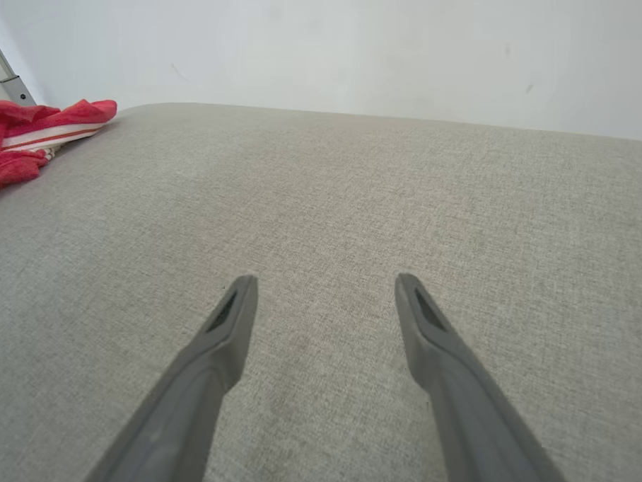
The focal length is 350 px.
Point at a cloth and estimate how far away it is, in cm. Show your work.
Pixel: (6, 134)
Opposite edges: (4, 100), (35, 177)
Span in pixels = √((35 − 4)² + (177 − 100)²) = 83 px
True span ≈ 7.3 cm
Depth = focal length × true span / span in pixels = 350 × 7.3 / 83 = 30.8 cm
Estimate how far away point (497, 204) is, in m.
0.188
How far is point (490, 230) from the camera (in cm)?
17.1
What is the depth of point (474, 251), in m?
0.161
